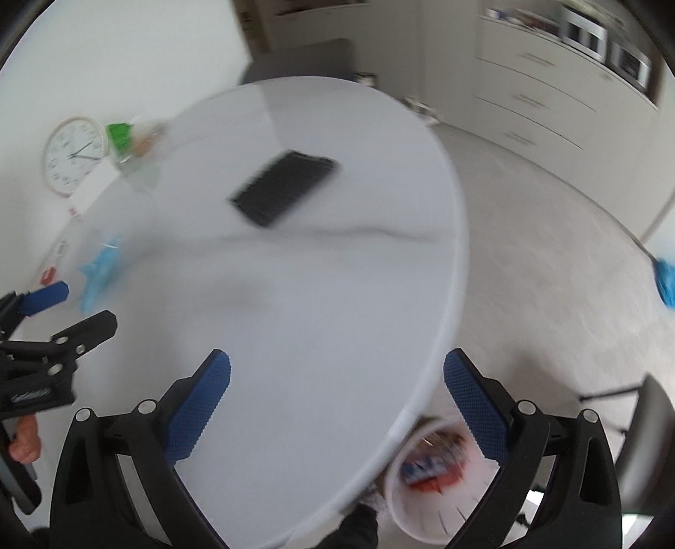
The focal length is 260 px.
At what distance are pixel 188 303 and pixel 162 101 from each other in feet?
2.755

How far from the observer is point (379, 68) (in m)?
1.551

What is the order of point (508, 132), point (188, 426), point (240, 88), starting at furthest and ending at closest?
1. point (508, 132)
2. point (240, 88)
3. point (188, 426)

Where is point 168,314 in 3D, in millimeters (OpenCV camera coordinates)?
(-206, 48, 274)

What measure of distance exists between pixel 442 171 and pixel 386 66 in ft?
6.101

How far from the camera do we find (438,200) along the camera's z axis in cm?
29.7

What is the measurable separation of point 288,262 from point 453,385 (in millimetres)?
219

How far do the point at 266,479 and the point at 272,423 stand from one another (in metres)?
0.055

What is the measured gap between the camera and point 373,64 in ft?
5.095

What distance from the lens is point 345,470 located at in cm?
17.1

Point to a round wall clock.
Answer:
[74, 155]

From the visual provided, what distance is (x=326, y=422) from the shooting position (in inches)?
7.69

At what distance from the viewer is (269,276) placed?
0.277 metres

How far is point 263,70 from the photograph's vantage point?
74.4 centimetres

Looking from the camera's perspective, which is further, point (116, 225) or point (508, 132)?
point (508, 132)

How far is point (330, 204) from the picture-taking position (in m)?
0.317

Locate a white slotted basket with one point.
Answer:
(405, 523)

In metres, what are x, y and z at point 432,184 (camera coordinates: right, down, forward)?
(0.122, -0.116, 0.312)

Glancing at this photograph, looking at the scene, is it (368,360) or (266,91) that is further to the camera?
(266,91)
